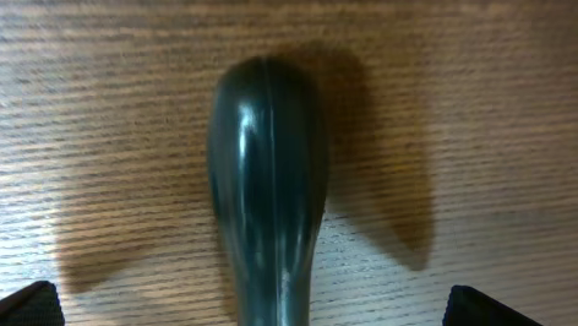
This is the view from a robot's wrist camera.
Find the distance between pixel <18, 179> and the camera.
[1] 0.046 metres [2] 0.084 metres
[2]
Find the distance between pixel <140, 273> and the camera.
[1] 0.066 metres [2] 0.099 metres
[2]
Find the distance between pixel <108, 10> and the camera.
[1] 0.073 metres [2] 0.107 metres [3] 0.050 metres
[1]
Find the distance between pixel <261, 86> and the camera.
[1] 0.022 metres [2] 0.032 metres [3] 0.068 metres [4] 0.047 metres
[3]
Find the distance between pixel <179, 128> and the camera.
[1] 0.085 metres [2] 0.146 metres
[1]
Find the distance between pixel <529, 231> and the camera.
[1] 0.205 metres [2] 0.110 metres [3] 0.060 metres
[2]
